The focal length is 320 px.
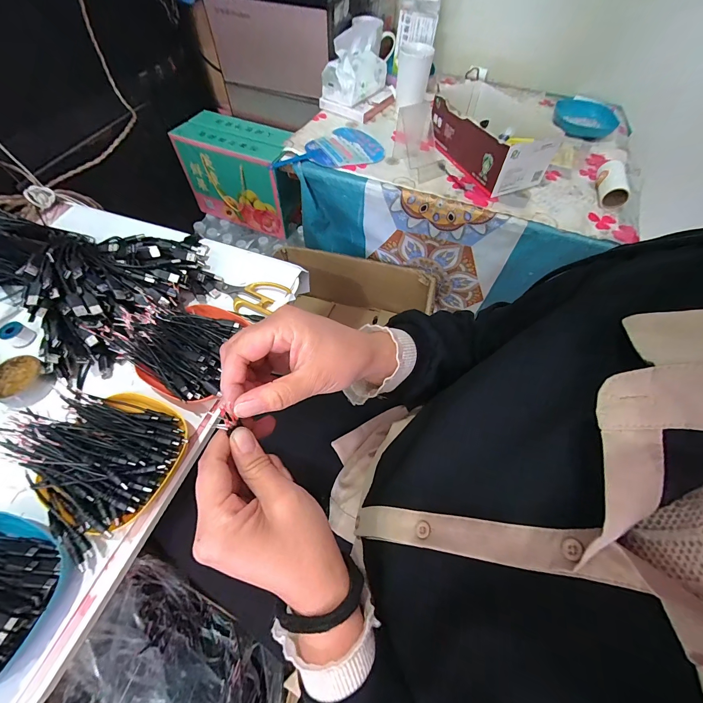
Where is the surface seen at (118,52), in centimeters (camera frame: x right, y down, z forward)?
(-50.4, -64.5, 68.8)

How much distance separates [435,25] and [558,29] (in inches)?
11.22

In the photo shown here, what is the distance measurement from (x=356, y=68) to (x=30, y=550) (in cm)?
96.9

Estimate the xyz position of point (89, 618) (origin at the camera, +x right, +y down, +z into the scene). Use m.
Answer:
(-0.254, 0.259, 0.309)

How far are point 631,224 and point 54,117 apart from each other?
3.817 feet

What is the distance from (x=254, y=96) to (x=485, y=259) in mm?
746

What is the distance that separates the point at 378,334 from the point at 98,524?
0.332m

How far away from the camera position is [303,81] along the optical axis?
29.91 inches

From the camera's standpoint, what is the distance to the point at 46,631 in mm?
297

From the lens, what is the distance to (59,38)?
0.593m

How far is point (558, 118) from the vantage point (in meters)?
0.774

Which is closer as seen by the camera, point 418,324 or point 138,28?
point 418,324

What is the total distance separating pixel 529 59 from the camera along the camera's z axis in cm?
80.6

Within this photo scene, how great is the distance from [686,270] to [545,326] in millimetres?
82

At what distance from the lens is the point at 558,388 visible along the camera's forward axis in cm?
21.6

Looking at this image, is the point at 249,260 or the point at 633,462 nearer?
the point at 633,462

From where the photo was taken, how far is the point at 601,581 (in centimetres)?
16.4

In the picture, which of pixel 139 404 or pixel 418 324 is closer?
pixel 418 324

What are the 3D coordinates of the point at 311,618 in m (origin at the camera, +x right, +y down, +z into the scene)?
(-0.024, 0.162, 0.194)

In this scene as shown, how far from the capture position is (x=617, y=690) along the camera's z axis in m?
0.138

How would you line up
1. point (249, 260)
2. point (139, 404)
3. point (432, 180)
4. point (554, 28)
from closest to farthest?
point (139, 404), point (249, 260), point (432, 180), point (554, 28)

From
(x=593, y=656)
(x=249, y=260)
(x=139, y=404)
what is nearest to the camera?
(x=593, y=656)

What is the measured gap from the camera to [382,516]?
0.265 m
